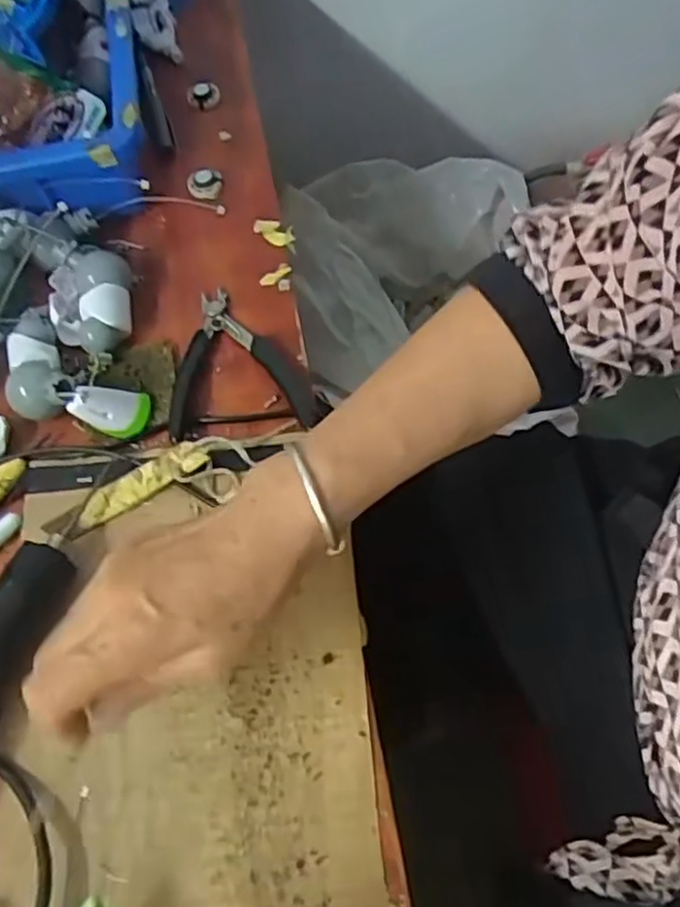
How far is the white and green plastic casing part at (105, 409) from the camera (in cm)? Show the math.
Edges: (58, 396), (152, 410)
Actual size ≈ 5.6 cm
Apparent size = √((152 - 58)² + (410 - 396)²) = 95 px
Focal length ≈ 720 px
Distance = focal length · actual size / apparent size = 720 · 5.6 / 95 = 42.4 cm
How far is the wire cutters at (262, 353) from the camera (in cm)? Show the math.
Edges: (169, 408), (329, 408)
Actual size ≈ 10.1 cm
Apparent size = 329 - 169 = 160 px
Distance = focal length · actual size / apparent size = 720 · 10.1 / 160 = 45.5 cm
